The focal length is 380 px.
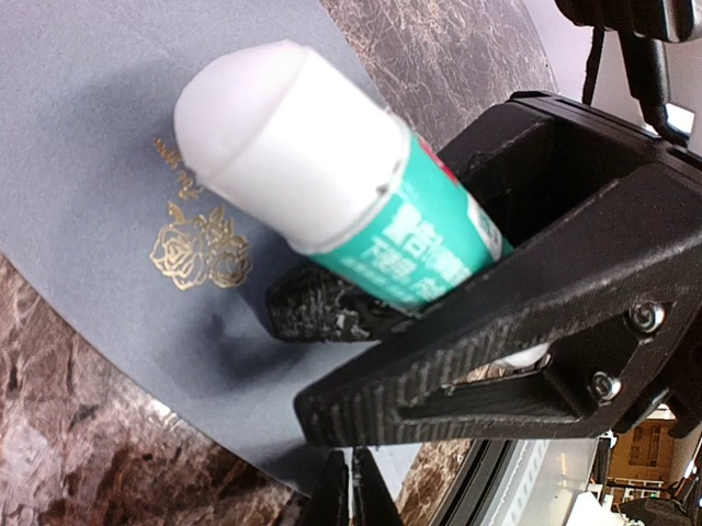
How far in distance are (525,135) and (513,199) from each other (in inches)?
0.60

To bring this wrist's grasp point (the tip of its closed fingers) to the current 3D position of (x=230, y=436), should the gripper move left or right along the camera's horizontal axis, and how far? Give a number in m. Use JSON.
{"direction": "left", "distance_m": 0.027}

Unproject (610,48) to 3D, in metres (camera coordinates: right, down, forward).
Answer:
(0.069, -0.056, 0.069)

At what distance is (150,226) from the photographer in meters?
0.066

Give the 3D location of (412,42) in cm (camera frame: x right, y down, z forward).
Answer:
(3.1, -9.7, 14.3)

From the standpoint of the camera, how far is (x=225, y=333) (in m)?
0.076

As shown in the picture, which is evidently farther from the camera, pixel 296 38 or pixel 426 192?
pixel 296 38

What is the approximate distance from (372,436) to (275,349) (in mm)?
34

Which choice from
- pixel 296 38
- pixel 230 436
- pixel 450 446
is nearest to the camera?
pixel 230 436

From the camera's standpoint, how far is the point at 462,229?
0.051 metres

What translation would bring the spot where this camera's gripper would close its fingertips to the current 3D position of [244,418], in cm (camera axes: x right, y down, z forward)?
(-2.4, -2.0, -1.5)

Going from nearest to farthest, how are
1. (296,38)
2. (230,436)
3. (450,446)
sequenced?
(230,436)
(296,38)
(450,446)

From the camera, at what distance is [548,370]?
7.8 cm

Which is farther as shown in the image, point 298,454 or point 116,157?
point 298,454

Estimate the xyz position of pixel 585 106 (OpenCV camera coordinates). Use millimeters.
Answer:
(68, -44, 84)

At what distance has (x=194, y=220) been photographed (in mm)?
72

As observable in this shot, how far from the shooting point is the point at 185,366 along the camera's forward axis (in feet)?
0.226

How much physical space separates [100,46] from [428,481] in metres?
0.170

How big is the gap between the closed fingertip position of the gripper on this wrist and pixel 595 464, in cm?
69.8

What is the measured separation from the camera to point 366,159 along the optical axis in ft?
0.133

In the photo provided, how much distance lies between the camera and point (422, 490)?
0.125 meters

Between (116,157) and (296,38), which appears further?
(296,38)

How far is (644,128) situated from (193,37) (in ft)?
0.369

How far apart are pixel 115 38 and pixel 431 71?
0.132m

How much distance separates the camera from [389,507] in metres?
0.064

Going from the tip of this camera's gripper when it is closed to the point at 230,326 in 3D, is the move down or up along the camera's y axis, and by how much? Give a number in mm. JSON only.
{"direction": "up", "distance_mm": 41}

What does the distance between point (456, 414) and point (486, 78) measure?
209 millimetres
